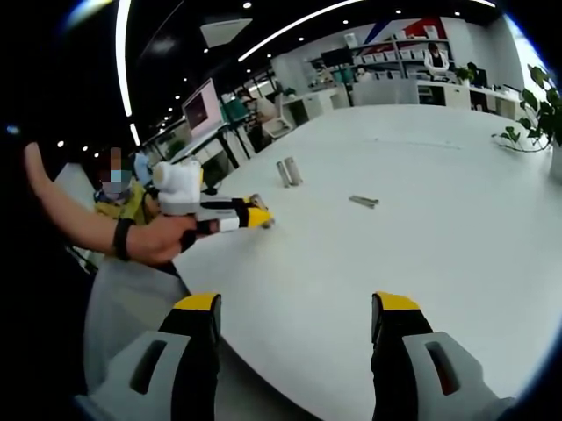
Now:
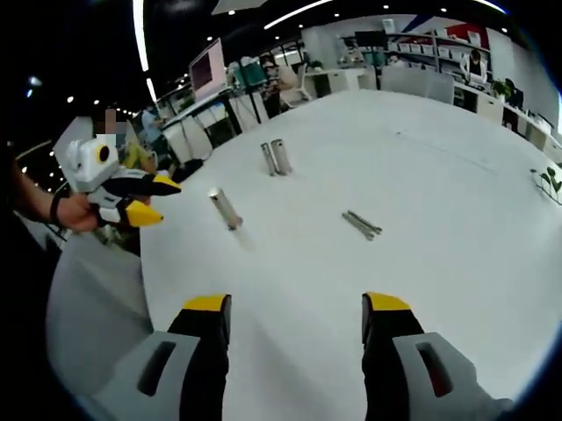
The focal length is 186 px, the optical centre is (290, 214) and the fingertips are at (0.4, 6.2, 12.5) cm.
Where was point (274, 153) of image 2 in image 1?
[287, 169]
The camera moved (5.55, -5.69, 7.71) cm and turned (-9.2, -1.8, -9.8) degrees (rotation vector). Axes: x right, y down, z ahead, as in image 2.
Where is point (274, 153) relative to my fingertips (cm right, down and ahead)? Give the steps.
Match in image 1: (287, 169)
Lens distortion: small
Corrected for the turn = (287, 169) rotated by (9.2, 1.8, 9.8) degrees = (304, 137)
Disparity in x = 304 − 274 = 30 px
Pixels from centre = 304 − 290 = 14 px
Depth = (focal length × move right − pixels from centre × move ahead) ÷ disparity = (186 × 5.55 − 14 × 7.71) ÷ 30 = (1032.3 − 107.94) ÷ 30 = 924.36 ÷ 30 = 30.8 cm
Right of the camera ≈ -2.8 cm
Down from the camera ≈ -10.3 cm
From the fingertips = (right, down, depth) − fingertips = (-2.8, -10.3, 30.8) − (0.4, 6.2, 12.5) = (-3.2, -16.5, 18.3) cm
Between the fingers? no
